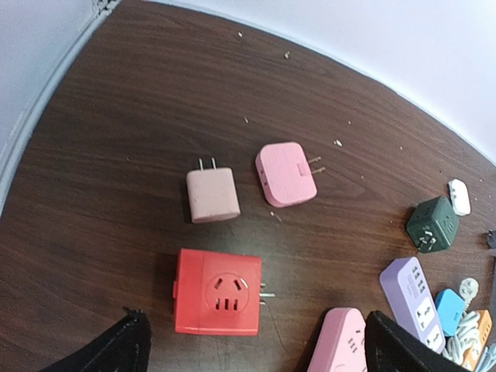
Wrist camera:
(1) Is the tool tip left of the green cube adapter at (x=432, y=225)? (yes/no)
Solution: Yes.
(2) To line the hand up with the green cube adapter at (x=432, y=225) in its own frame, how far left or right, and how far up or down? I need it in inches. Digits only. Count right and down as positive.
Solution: 9.0, 2.6
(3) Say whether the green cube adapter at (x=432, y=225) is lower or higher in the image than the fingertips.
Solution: Higher.
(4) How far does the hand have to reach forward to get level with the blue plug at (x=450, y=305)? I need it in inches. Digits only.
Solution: 5.4
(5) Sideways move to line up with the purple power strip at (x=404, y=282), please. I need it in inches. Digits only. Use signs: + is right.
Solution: 6.9
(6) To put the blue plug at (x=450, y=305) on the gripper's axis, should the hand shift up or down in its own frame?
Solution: down
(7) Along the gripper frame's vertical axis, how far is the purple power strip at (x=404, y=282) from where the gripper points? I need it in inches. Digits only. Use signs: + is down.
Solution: 4.6
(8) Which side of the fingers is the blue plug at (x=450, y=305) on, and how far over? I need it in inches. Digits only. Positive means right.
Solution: 11.6
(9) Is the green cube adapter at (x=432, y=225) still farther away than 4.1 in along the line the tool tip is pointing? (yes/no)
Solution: Yes.
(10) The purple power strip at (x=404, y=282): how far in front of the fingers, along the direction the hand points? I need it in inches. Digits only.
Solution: 5.3
